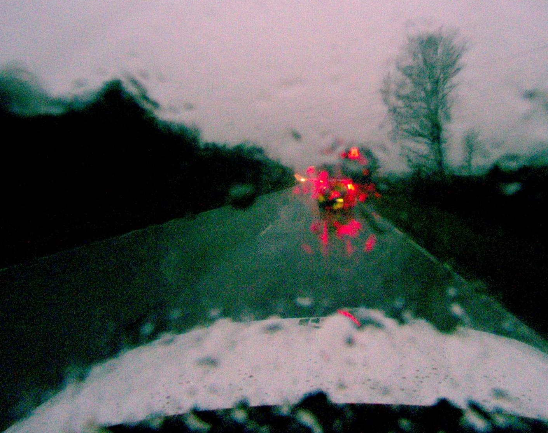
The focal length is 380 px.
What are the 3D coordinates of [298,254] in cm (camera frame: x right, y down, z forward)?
(52, 72, 751)

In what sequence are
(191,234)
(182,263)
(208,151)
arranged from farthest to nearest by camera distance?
(208,151)
(191,234)
(182,263)

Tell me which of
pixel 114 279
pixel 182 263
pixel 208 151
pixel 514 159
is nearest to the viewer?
pixel 114 279

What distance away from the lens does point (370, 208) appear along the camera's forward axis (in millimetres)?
17517

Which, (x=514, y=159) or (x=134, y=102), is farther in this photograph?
(x=134, y=102)

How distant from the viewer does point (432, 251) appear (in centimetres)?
771

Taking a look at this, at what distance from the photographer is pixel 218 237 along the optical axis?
1009 centimetres

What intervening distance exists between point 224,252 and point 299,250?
1.57 metres

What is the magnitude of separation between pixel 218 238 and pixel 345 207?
26.5 ft

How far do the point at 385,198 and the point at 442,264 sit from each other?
1674 cm

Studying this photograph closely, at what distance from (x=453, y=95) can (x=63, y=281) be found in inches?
1497

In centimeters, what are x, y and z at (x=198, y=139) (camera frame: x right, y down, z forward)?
(-627, -652, 3254)

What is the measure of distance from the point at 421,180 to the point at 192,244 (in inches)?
935

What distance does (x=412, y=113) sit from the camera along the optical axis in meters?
32.3

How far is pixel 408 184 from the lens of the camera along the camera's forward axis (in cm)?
2919

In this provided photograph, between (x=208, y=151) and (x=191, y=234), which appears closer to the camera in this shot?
(x=191, y=234)

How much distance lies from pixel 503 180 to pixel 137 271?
46.2ft

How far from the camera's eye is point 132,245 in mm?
9620

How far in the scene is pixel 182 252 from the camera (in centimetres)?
836

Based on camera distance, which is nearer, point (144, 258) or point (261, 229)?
point (144, 258)

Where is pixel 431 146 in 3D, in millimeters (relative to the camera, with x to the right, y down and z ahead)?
(14275, -6131, 32031)

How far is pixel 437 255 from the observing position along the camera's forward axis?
7137mm

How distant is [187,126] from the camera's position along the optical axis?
32.6 m
